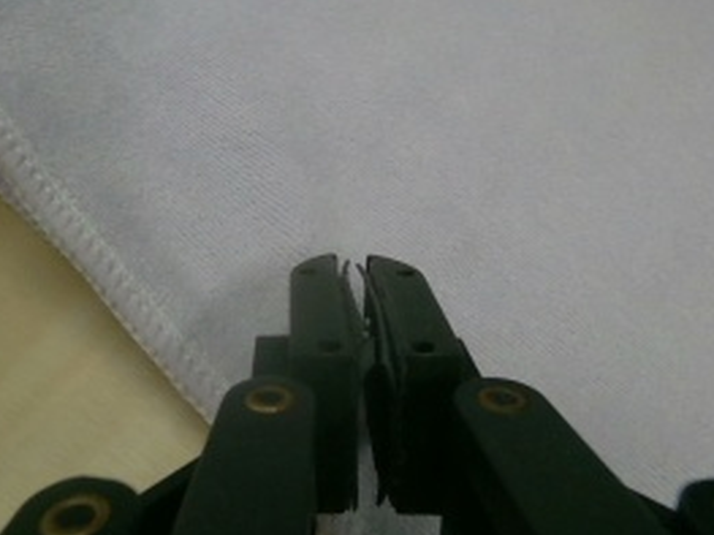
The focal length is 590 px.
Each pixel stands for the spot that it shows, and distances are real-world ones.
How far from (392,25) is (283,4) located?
3.2 centimetres

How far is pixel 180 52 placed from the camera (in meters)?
0.136

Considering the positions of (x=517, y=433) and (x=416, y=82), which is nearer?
(x=517, y=433)

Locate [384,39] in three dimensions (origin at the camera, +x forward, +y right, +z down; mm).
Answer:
(166, 7, -64)

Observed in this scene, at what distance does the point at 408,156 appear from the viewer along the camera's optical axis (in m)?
0.150

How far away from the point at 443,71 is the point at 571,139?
42 mm

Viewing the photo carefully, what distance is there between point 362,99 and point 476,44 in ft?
0.151

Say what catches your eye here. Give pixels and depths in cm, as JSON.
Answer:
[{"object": "flat cloth", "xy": [538, 120], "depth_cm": 17.5}]

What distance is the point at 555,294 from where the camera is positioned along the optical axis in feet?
0.492

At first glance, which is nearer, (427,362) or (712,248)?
(427,362)

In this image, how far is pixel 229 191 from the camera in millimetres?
122

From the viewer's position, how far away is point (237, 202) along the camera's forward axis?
12.2 cm

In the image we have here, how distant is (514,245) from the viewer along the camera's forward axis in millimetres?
152

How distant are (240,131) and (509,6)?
104 millimetres

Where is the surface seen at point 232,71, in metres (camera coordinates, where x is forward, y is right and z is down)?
(0.140, -0.030, -0.047)

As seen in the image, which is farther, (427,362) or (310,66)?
(310,66)

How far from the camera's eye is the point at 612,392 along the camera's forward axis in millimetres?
141

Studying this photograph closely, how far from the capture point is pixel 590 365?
5.63 inches
